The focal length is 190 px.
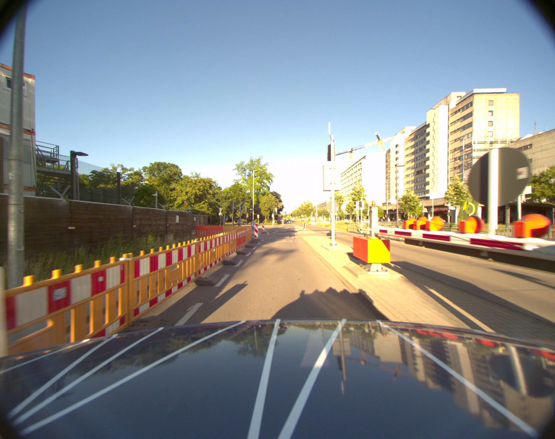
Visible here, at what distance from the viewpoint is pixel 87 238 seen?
645 centimetres

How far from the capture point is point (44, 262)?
5.21 metres

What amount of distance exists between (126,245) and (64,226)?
2.22m

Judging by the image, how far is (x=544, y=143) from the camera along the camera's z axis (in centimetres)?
4443

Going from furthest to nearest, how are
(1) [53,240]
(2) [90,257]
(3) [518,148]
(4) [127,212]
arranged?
1. (3) [518,148]
2. (4) [127,212]
3. (2) [90,257]
4. (1) [53,240]

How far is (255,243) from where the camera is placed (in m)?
13.3

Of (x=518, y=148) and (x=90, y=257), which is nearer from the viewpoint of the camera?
(x=90, y=257)

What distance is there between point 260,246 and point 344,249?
5.28 metres

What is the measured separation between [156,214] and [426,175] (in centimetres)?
8617

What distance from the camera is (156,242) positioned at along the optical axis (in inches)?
377

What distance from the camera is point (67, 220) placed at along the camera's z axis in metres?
5.85

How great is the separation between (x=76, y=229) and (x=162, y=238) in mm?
4405

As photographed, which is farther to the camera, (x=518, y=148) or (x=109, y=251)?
(x=518, y=148)

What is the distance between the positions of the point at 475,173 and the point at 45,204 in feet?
254

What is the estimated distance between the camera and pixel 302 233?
20966mm

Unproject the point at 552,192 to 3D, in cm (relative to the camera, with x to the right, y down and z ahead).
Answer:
(4246, -449, 3020)

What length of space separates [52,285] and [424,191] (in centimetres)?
8967

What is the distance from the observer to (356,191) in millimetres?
24203

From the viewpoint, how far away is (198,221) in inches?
1017

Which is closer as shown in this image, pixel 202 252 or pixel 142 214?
pixel 202 252

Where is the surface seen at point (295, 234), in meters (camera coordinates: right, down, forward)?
(1.73, 1.35, 20.31)

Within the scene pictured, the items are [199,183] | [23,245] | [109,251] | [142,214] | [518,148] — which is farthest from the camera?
[518,148]

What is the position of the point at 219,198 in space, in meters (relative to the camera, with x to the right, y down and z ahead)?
(-14.27, -5.61, 47.25)
